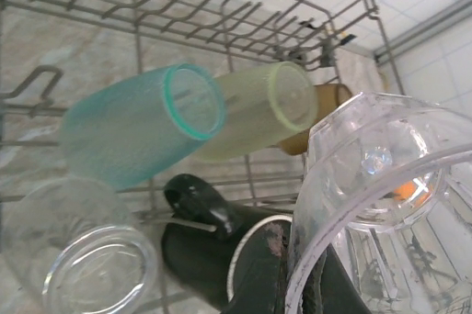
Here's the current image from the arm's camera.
In reality, the teal tumbler is 66 mm wide.
Depth comparison of the dish rack and the teal tumbler: the farther is the dish rack.
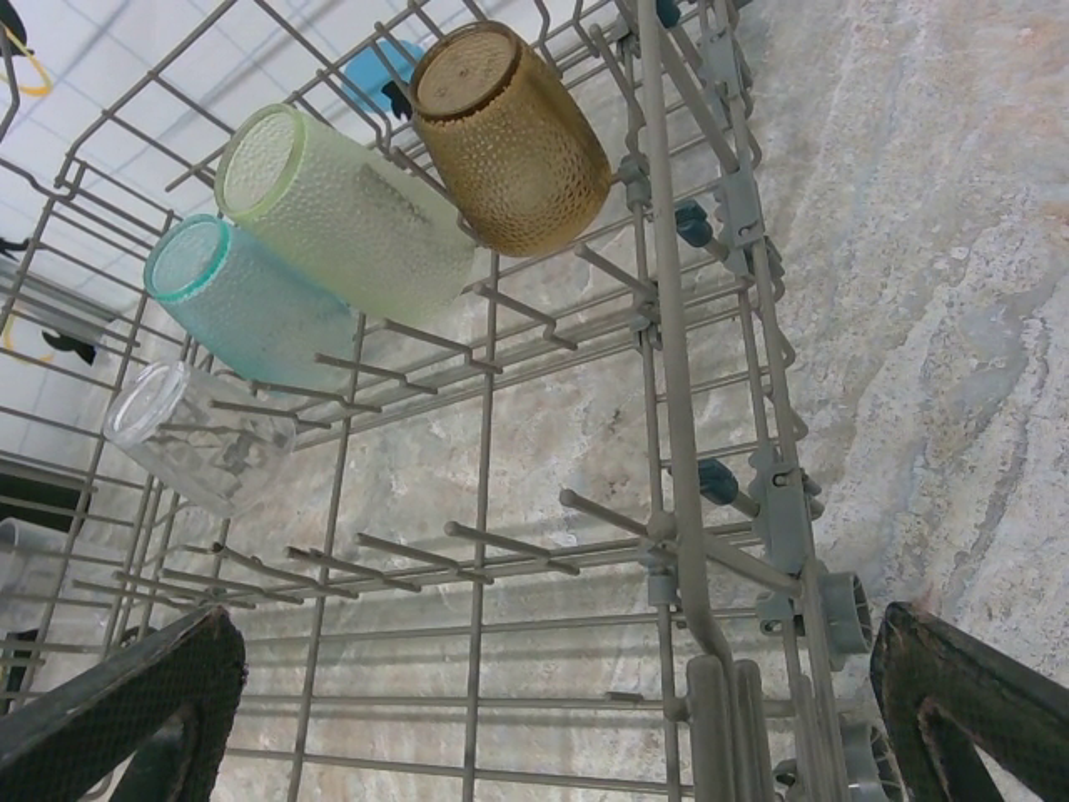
In reality, the amber tumbler at 521,162 is 63 mm wide.
Depth comparison of the amber tumbler at 521,162 and the teal tumbler at 217,279: the farther is the teal tumbler.
